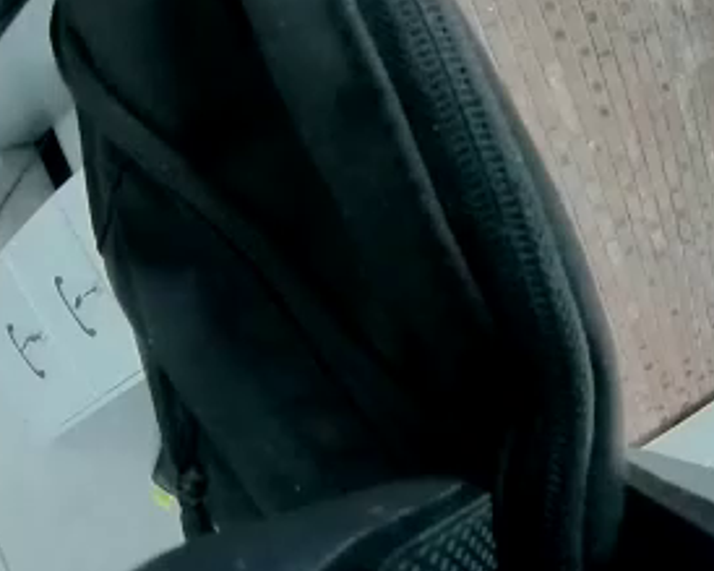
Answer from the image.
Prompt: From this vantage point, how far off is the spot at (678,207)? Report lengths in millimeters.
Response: 1018 mm

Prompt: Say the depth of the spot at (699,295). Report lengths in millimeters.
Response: 1132 mm

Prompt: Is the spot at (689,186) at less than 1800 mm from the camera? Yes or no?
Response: Yes

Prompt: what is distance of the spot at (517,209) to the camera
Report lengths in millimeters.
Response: 69 mm

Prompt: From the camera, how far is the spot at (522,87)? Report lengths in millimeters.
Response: 971 mm

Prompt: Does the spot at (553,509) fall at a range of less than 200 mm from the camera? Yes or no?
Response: Yes

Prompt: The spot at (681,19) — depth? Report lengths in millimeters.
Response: 787 mm

